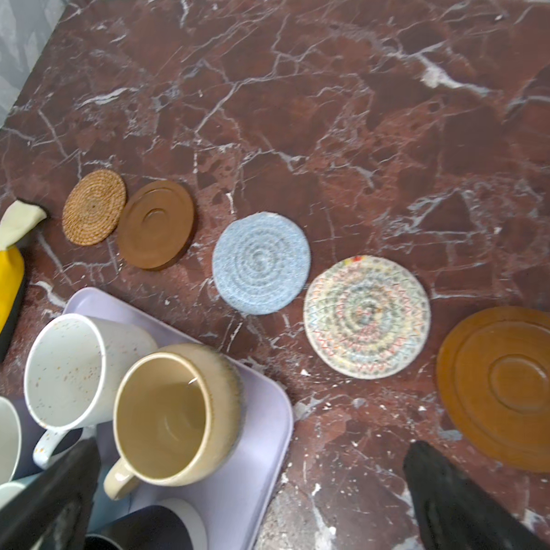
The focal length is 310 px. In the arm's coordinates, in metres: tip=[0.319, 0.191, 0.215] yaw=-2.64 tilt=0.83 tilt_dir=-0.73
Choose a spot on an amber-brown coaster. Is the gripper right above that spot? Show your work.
Amber-brown coaster: pixel (526, 382)
Spot straight below the gripper: (321, 404)
Gap right in the picture ≈ 0.153 m
Gap up in the picture ≈ 0.017 m
Picture right, in the arm's axes = (cos(yaw), sin(yaw)) = (cos(-2.64), sin(-2.64)) = (-0.877, -0.481)
Picture up, in the arm's axes = (-sin(yaw), cos(yaw)) = (0.481, -0.877)
Move = gap right * picture right + gap up * picture up = 0.153 * (-0.877, -0.481) + 0.017 * (0.481, -0.877) = (-0.126, -0.089) m
Target = tip + move = (0.319, 0.191) + (-0.126, -0.089) = (0.193, 0.102) m
Distance to move = sqrt((-0.126)^2 + (-0.089)^2) = 0.154 m
Lined up (within 0.02 m)? 0.154 >= 0.02, so no
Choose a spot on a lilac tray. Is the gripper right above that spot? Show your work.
Lilac tray: pixel (229, 499)
Spot straight below the gripper: (321, 404)
Gap right in the picture ≈ -0.087 m
Gap up in the picture ≈ -0.076 m
Picture right, in the arm's axes = (cos(yaw), sin(yaw)) = (cos(-2.64), sin(-2.64)) = (-0.877, -0.481)
Picture up, in the arm's axes = (-sin(yaw), cos(yaw)) = (0.481, -0.877)
Move = gap right * picture right + gap up * picture up = -0.087 * (-0.877, -0.481) + (-0.076) * (0.481, -0.877) = (0.040, 0.108) m
Target = tip + move = (0.319, 0.191) + (0.040, 0.108) = (0.359, 0.299) m
Distance to move = sqrt(0.040^2 + 0.108^2) = 0.115 m
Lined up (within 0.02 m)? 0.115 >= 0.02, so no
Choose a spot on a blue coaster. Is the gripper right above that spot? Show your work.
Blue coaster: pixel (260, 253)
Spot straight below the gripper: (321, 404)
Gap right in the picture ≈ -0.052 m
Gap up in the picture ≈ 0.142 m
Picture right, in the arm's axes = (cos(yaw), sin(yaw)) = (cos(-2.64), sin(-2.64)) = (-0.877, -0.481)
Picture up, in the arm's axes = (-sin(yaw), cos(yaw)) = (0.481, -0.877)
Move = gap right * picture right + gap up * picture up = -0.052 * (-0.877, -0.481) + 0.142 * (0.481, -0.877) = (0.114, -0.100) m
Target = tip + move = (0.319, 0.191) + (0.114, -0.100) = (0.433, 0.091) m
Distance to move = sqrt(0.114^2 + (-0.100)^2) = 0.152 m
Lined up (within 0.02 m)? 0.152 >= 0.02, so no
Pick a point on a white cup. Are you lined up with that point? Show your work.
White cup: pixel (86, 350)
Spot straight below the gripper: (321, 404)
Gap right in the picture ≈ -0.234 m
Gap up in the picture ≈ 0.050 m
Picture right, in the arm's axes = (cos(yaw), sin(yaw)) = (cos(-2.64), sin(-2.64)) = (-0.877, -0.481)
Picture up, in the arm's axes = (-sin(yaw), cos(yaw)) = (0.481, -0.877)
Move = gap right * picture right + gap up * picture up = -0.234 * (-0.877, -0.481) + 0.050 * (0.481, -0.877) = (0.229, 0.069) m
Target = tip + move = (0.319, 0.191) + (0.229, 0.069) = (0.548, 0.260) m
Distance to move = sqrt(0.229^2 + 0.069^2) = 0.239 m
Lined up (within 0.02 m)? 0.239 >= 0.02, so no
